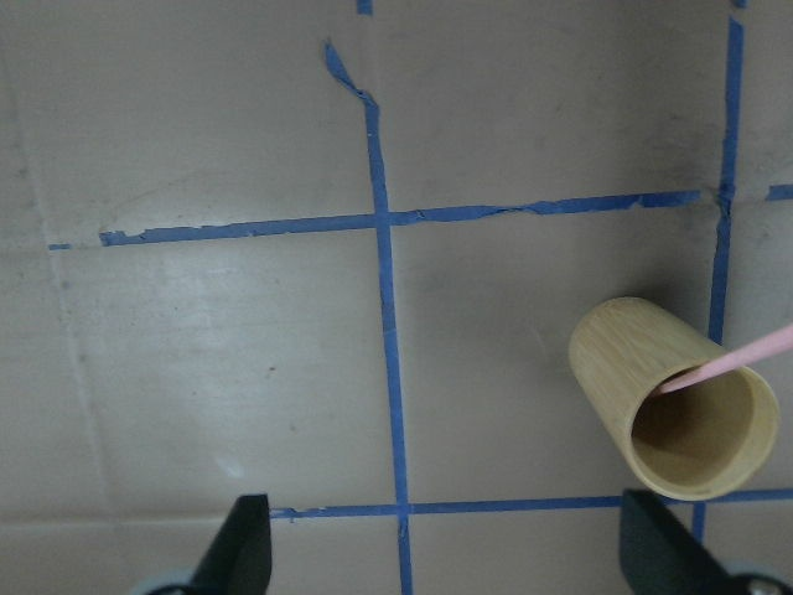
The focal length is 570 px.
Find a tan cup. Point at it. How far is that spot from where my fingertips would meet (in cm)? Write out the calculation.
Where the fingertips would meet: pixel (442, 509), depth ≈ 16.0 cm
Tan cup: pixel (695, 440), depth ≈ 35.0 cm
Ahead = object depth − fingertip depth = 35.0 − 16.0 = 19.0 cm
Right of the fingertips ≈ 16.8 cm
Down from the fingertips ≈ 3.0 cm
Distance = √(ahead² + right² + down²) = √(19.0² + 16.8² + 3.0²) = 25.5 cm
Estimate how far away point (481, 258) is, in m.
0.41
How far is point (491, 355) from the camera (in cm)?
42.9
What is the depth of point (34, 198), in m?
0.41
